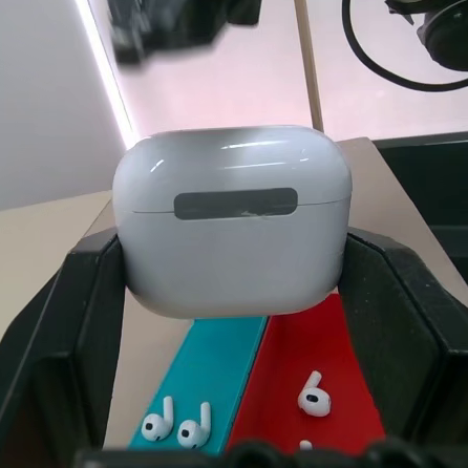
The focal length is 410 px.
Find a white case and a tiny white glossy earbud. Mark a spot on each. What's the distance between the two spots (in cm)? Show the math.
White case: at (231, 215), depth ≈ 8.5 cm
Tiny white glossy earbud: at (313, 399), depth ≈ 23.1 cm
Gap in the image plane ≈ 11.9 cm
Depth gap = 23.1 − 8.5 = 14.6 cm
Straight-line distance = √(gap in the image plane² + depth gap²) = √(11.9² + 14.6²) = 18.8 cm
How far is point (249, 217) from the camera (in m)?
0.085
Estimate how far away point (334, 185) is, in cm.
8.3
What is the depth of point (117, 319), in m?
0.087
